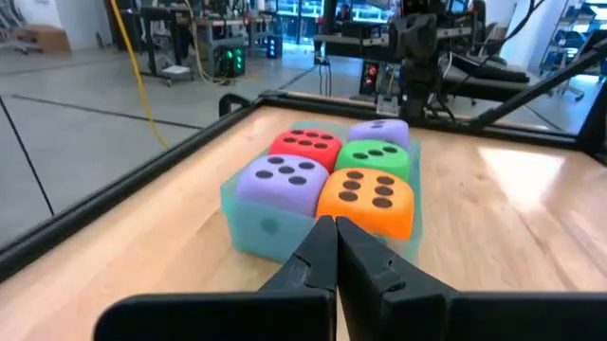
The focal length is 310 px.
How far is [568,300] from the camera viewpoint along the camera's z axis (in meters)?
0.035

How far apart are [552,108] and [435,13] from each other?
413.0 cm

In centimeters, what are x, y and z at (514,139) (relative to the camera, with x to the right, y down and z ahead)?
(46.2, -7.6, 67.4)

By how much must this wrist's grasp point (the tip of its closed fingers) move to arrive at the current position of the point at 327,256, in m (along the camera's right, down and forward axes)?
(-0.005, 0.001, -0.035)

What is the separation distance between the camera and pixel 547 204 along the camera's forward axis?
1.469ft

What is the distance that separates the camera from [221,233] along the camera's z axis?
33.7 cm

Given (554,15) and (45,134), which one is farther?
(554,15)

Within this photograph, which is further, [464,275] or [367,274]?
[464,275]

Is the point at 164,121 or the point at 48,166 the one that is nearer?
the point at 48,166

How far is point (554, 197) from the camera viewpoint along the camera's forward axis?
1.531 feet

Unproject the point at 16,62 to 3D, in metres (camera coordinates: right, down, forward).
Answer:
(-4.386, -1.696, 4.614)

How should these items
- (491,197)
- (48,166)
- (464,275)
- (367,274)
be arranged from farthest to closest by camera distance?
(48,166) → (491,197) → (464,275) → (367,274)

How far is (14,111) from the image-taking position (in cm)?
287.1

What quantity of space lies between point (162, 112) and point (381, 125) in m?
3.193

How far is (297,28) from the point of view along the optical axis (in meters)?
5.176

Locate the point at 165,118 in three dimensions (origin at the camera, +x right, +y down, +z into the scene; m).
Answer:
(-1.365, -0.534, 2.972)

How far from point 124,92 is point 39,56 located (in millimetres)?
2760

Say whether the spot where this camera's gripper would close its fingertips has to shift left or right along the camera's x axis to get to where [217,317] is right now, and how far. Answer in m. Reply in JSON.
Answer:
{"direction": "left", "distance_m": 0.020}

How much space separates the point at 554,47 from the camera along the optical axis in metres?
4.645

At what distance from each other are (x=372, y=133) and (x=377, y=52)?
0.227m

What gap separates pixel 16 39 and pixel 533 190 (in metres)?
7.026

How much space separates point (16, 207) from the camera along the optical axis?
1639 mm

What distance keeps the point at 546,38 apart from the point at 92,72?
22.350ft

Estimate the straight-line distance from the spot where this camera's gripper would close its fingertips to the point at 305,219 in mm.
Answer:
155

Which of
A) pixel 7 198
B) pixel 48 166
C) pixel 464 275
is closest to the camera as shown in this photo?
pixel 464 275

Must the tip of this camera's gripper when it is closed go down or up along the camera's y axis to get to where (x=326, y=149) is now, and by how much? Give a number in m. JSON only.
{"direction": "up", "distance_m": 0.047}

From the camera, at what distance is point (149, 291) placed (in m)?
0.265
